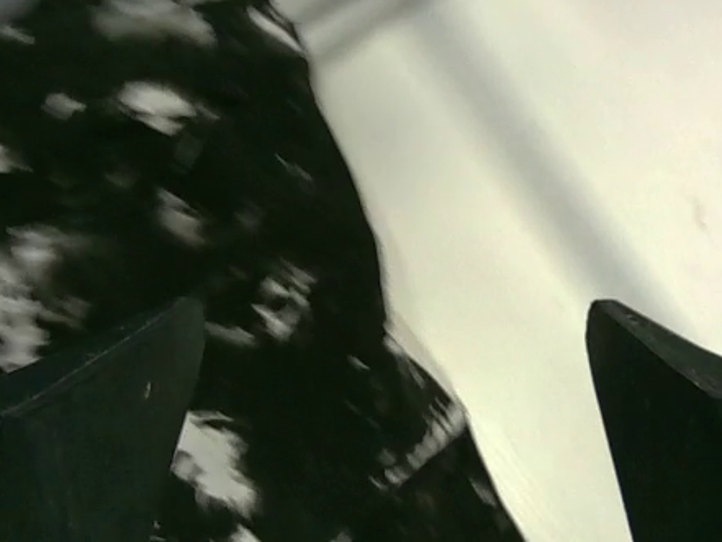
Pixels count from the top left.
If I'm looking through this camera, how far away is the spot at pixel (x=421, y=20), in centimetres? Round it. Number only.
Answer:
45
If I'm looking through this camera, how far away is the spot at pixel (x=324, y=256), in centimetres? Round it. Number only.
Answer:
35
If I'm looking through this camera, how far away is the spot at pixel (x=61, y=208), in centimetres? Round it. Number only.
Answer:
33
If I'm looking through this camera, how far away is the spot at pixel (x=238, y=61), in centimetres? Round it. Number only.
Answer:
35
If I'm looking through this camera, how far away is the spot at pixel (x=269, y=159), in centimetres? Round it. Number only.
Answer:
35
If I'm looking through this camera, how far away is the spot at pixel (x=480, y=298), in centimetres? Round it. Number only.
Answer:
43
